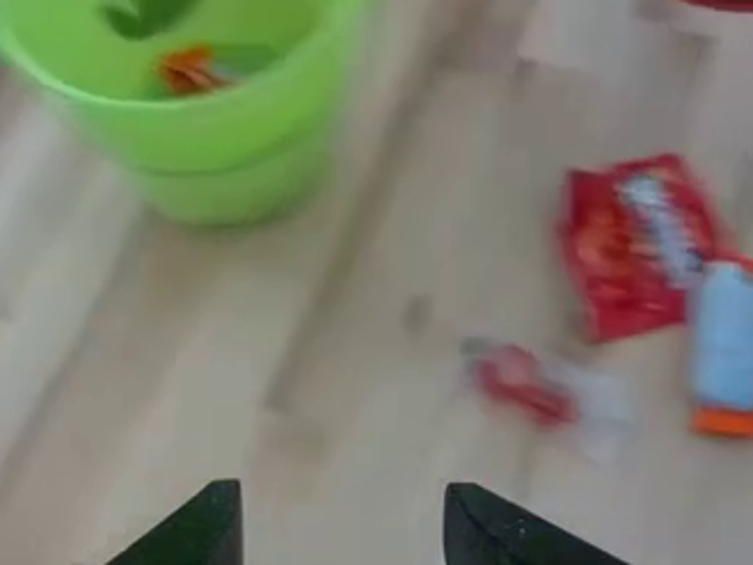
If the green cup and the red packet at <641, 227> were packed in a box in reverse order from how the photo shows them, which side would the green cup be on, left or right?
right
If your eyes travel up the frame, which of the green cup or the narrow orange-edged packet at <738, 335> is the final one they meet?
the green cup
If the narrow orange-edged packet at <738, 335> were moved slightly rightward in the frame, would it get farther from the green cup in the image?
yes
